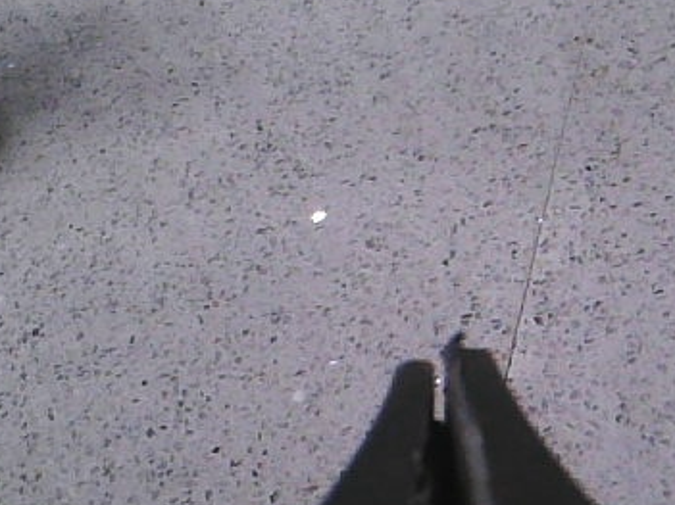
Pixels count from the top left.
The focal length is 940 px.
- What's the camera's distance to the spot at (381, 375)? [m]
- around 0.286 meters
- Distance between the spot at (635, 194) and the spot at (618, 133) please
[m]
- around 0.028 meters
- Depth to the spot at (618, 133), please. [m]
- around 0.312 meters
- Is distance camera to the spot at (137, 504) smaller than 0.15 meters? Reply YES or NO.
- NO
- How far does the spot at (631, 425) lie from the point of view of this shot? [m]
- around 0.253 meters
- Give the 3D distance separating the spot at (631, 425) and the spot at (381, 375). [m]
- around 0.074 meters
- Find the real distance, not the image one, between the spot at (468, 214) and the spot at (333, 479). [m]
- around 0.096 meters
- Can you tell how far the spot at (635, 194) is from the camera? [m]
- around 0.295 meters
